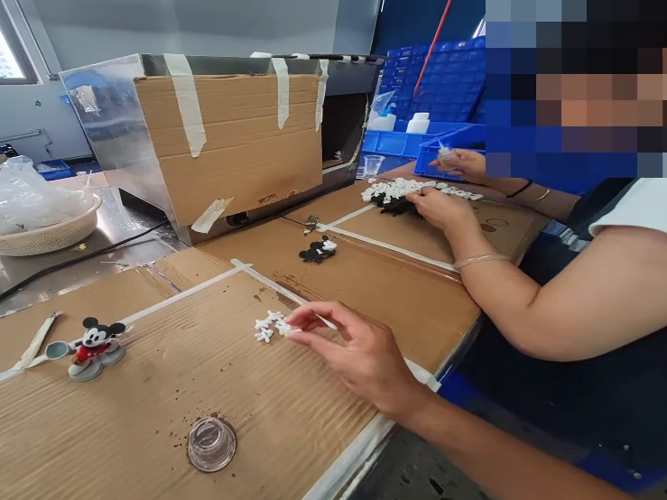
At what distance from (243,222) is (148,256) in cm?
20.2

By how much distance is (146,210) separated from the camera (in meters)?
0.606

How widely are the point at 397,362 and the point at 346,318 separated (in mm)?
57

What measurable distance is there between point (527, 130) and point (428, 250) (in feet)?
2.062

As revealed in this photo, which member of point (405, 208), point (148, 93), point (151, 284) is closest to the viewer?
point (148, 93)

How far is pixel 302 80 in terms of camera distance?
459mm

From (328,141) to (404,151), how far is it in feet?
1.415

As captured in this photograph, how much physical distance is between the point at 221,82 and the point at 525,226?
662 millimetres

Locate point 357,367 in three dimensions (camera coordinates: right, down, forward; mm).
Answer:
(14, 123, 261)

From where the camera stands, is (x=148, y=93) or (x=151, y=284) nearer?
(x=148, y=93)

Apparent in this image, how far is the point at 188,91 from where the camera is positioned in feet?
1.009

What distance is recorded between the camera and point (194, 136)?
352 millimetres

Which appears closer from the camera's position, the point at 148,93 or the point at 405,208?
the point at 148,93

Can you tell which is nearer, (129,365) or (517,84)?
(129,365)

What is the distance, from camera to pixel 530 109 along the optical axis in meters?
0.872

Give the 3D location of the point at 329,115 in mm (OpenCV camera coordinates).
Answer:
(-8, -463, 713)

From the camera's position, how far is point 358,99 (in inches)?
27.21

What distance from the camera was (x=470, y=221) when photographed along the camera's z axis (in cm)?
53.0

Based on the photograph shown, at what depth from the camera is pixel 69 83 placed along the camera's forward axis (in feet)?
1.228

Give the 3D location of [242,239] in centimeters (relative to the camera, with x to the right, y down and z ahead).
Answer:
(-18.0, -2.7, 53.4)

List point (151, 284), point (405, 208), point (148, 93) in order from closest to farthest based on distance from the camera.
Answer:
point (148, 93) → point (151, 284) → point (405, 208)

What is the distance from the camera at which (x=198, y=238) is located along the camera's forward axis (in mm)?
496

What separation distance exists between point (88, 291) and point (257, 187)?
1.188 feet
